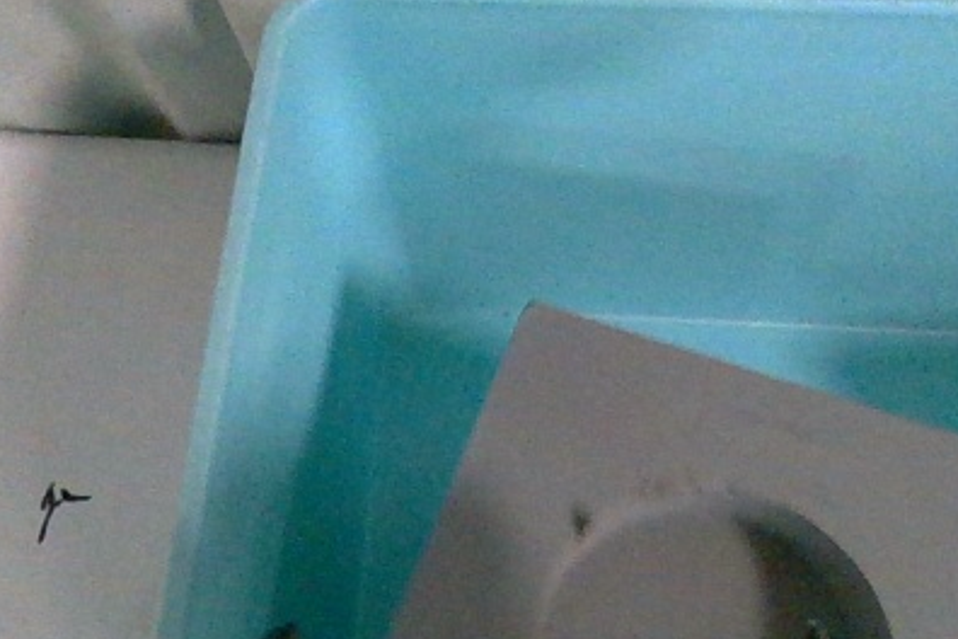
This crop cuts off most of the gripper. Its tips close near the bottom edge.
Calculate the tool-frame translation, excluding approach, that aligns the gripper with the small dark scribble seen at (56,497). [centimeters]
11 cm left, then 7 cm down
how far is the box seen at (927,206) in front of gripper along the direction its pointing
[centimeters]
about 12 cm
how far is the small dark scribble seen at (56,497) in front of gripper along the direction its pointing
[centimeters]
about 13 cm
